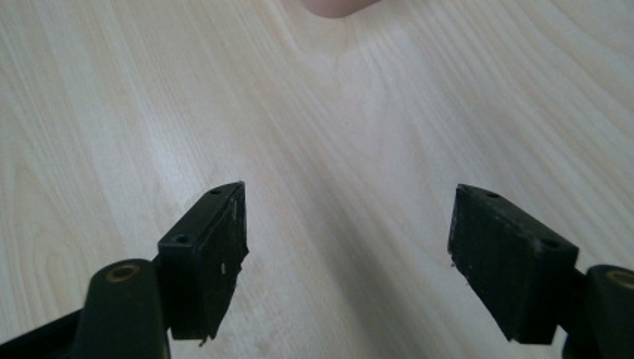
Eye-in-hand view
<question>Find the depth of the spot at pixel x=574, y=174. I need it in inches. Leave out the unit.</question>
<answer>5.8</answer>
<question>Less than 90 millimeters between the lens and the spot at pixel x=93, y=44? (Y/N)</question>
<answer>N</answer>
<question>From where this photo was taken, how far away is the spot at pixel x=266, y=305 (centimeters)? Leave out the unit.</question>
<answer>14.9</answer>
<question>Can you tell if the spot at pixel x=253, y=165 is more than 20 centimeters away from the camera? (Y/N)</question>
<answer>N</answer>
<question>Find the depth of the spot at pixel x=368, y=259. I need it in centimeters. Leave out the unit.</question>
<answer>14.8</answer>
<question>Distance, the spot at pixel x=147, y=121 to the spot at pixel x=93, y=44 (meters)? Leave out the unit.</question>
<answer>0.061</answer>
